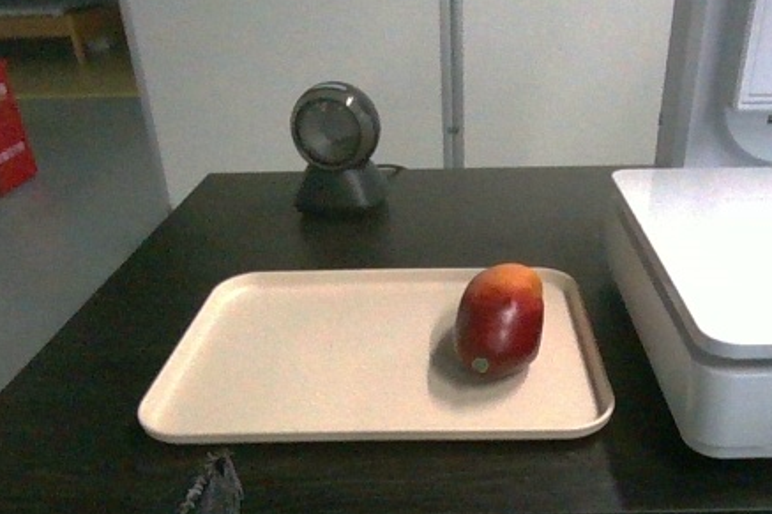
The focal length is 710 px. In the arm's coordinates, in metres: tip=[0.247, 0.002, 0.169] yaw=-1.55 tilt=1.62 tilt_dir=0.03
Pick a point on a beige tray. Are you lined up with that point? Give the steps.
Beige tray: pixel (329, 354)
Where the gripper would land if it went straight down: below the picture
Gap right in the picture ≈ -0.104 m
Gap up in the picture ≈ 0.370 m
Picture right, in the arm's axes = (cos(yaw), sin(yaw)) = (cos(-1.55), sin(-1.55)) = (0.021, -1.000)
Picture up, in the arm's axes = (-sin(yaw), cos(yaw)) = (1.000, 0.021)
Move = gap right · picture right + gap up · picture up = -0.104 · (0.021, -1.000) + 0.370 · (1.000, 0.021) = (0.368, 0.112) m
Target = tip + move = (0.247, 0.002) + (0.368, 0.112) = (0.615, 0.114) m
Length of the move = √(0.368² + 0.112²) = 0.385 m
Lined up (within 0.02 m)? 0.385 ≥ 0.02, so no
